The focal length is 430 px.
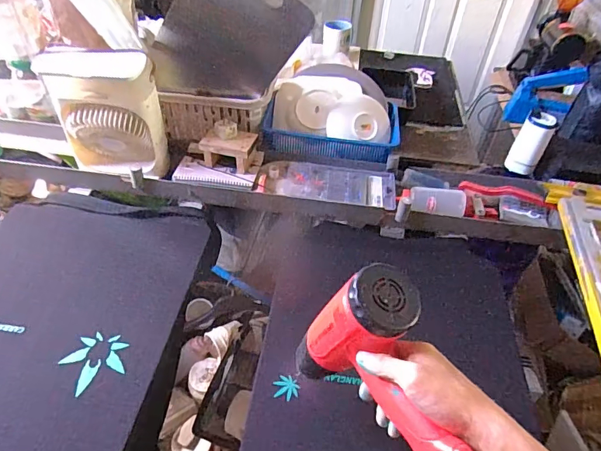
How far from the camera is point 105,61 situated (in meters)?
0.84

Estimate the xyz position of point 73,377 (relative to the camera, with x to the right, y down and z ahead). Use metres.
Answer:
(-0.335, 0.223, 0.634)

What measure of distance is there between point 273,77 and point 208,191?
280 mm

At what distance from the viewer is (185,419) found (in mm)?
1152

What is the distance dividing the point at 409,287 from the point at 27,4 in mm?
1037

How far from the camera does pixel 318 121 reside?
3.280ft

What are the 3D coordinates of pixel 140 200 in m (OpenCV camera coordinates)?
(-0.351, -0.055, 0.943)

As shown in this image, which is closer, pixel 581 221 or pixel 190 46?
pixel 581 221

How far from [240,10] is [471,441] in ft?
2.69

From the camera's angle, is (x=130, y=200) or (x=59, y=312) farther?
(x=130, y=200)

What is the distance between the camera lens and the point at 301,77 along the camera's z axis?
1081 millimetres

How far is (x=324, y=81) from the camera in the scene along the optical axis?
106.1 cm

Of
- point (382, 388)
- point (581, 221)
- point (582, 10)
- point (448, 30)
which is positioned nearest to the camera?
point (382, 388)

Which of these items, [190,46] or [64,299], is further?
[190,46]

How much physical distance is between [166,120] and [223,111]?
0.15 m

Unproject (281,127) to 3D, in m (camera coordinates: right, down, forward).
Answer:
(-0.048, -0.242, 1.065)

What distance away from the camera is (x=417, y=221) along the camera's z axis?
3.024ft

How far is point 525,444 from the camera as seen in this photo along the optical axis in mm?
342

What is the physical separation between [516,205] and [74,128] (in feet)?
3.19

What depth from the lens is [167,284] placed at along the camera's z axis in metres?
0.73

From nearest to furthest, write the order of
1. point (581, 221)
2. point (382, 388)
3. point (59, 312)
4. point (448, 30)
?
1. point (382, 388)
2. point (59, 312)
3. point (581, 221)
4. point (448, 30)

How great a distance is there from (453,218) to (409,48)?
1716 millimetres

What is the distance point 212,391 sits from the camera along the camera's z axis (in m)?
1.09
